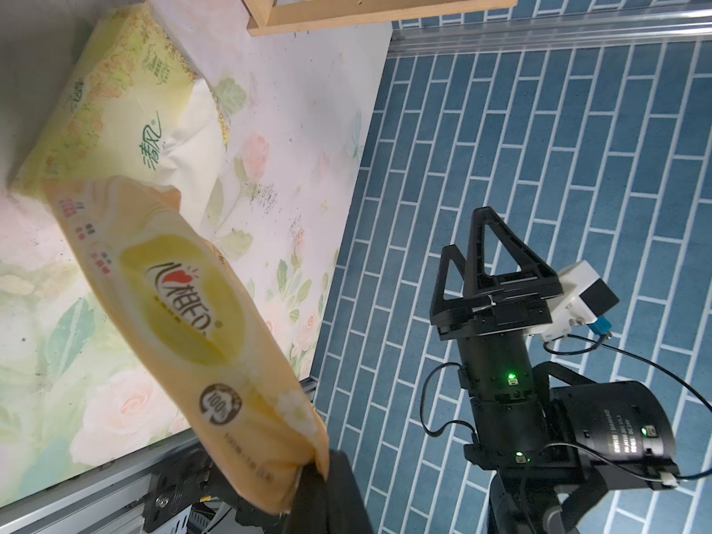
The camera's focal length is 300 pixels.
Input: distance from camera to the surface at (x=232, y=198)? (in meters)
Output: Roughly 0.319m
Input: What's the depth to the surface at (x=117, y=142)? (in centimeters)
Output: Roughly 16.0cm
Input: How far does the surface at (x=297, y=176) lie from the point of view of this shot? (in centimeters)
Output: Roughly 43.0cm
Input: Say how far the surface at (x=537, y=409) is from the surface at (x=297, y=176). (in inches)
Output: Roughly 14.6in
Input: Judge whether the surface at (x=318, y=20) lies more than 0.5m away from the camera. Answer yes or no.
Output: No
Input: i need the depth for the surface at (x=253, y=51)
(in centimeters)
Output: Roughly 30.8cm
